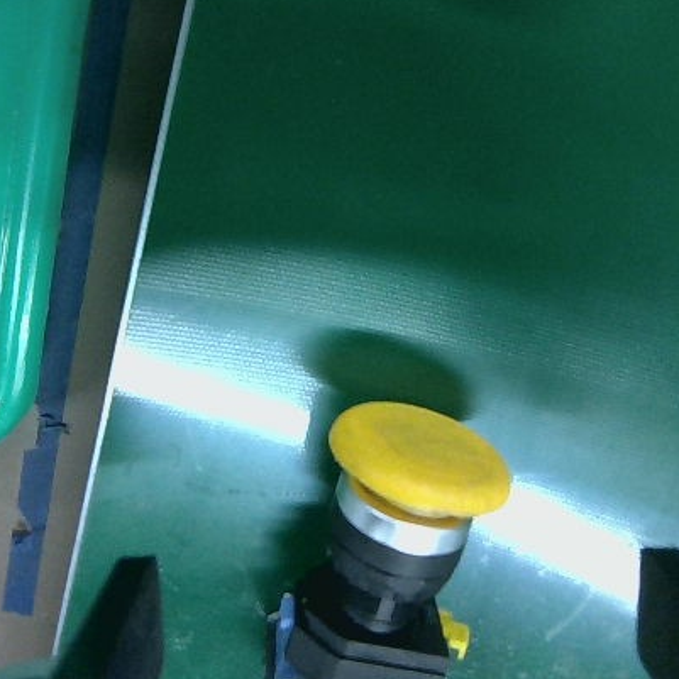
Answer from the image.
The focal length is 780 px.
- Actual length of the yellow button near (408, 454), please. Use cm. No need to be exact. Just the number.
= 4
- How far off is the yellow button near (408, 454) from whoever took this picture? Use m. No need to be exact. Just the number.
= 0.16
